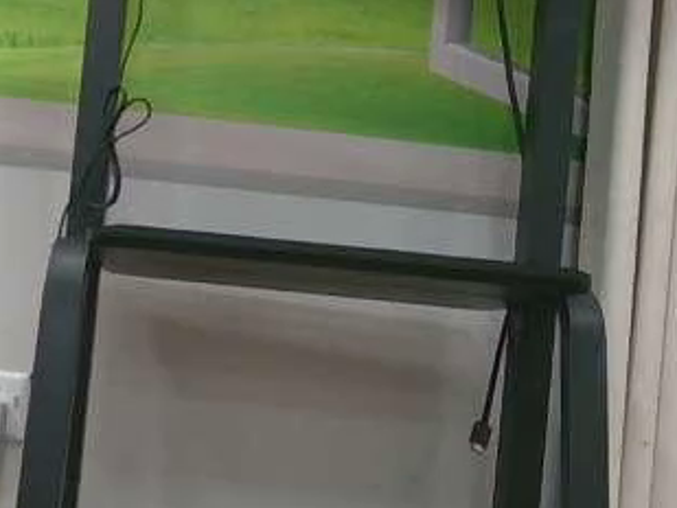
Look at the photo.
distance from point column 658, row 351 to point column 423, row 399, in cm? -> Around 27.8 centimetres, point to point.
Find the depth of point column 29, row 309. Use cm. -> Roughly 102.5 centimetres.
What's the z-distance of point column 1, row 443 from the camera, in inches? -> Point column 1, row 443 sits about 38.5 inches away.
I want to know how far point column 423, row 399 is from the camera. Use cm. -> Close to 113.6 centimetres.
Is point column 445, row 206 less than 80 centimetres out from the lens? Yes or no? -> No
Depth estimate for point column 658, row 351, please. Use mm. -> The camera is 1051 millimetres from point column 658, row 351.
